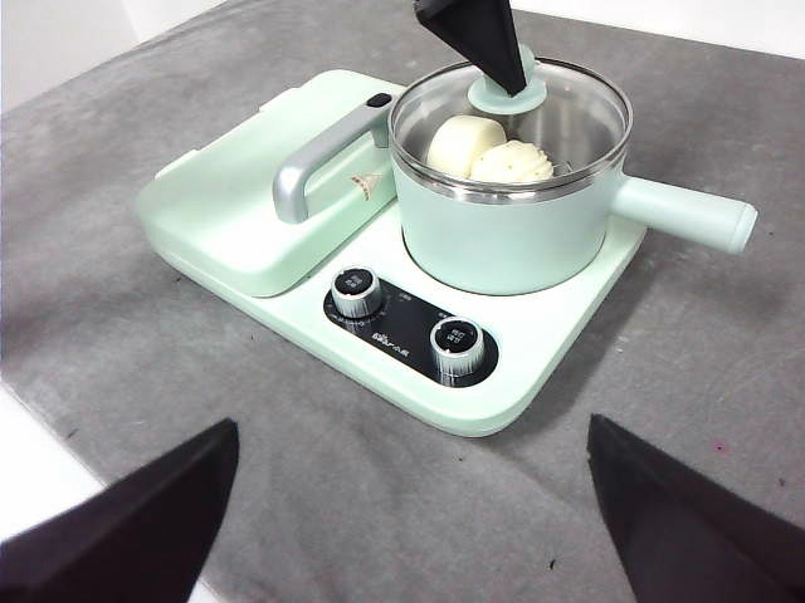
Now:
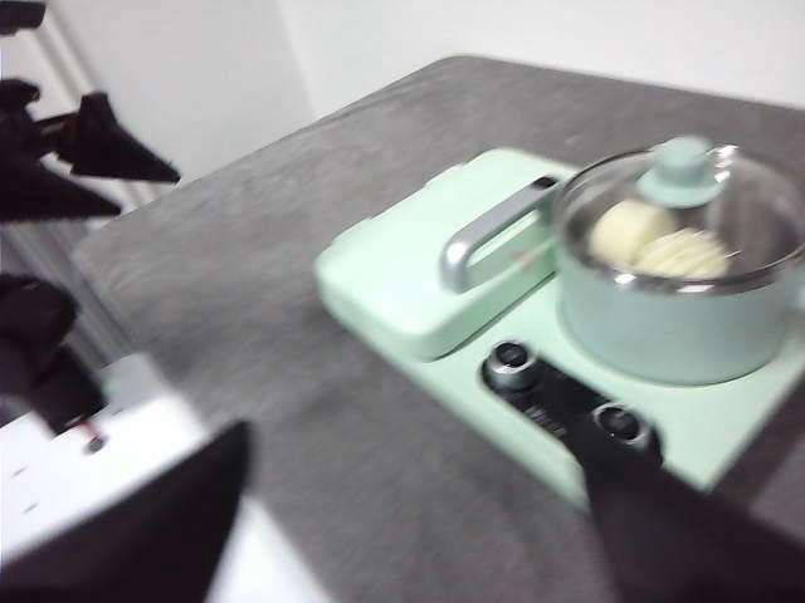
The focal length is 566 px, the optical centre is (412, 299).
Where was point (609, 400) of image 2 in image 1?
[446, 316]
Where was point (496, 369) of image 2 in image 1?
[341, 298]
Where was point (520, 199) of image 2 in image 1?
[355, 117]
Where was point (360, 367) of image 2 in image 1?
[201, 314]
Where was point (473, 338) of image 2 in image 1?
[318, 268]
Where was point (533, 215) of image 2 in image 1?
[372, 135]
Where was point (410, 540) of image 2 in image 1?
[265, 483]
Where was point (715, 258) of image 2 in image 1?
[542, 165]
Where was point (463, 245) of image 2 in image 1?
[296, 170]
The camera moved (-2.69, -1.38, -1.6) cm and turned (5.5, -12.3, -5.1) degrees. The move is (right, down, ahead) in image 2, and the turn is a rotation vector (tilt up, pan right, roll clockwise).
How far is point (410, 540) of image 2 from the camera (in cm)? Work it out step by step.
Match in image 1: (265, 483)
Lens distortion: small
Without the rotation = (265, 483) rotated by (-5.5, 12.3, 5.1) degrees = (369, 529)
Shift in x = 369 - 410 = -41 px
Pixels from centre = 369 - 412 = -43 px
Depth = (focal length × move right - pixels from centre × move ahead) / shift = (566 × (-2.69) - (-43) × (-1.6)) / (-41) = (-1522.54 - 68.8) / (-41) = -1591.34 / (-41) = 38.8 cm
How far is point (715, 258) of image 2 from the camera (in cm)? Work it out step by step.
Match in image 1: (542, 165)
Lens distortion: small
Without the rotation = (542, 165) rotated by (-5.5, 12.3, 5.1) degrees = (685, 232)
Shift in x = 685 - 715 = -30 px
Pixels from centre = 685 - 412 = 273 px
Depth = (focal length × move right - pixels from centre × move ahead) / shift = (566 × (-2.69) - 273 × (-1.6)) / (-30) = (-1522.54 - (-436.8)) / (-30) = -1085.74 / (-30) = 36.2 cm
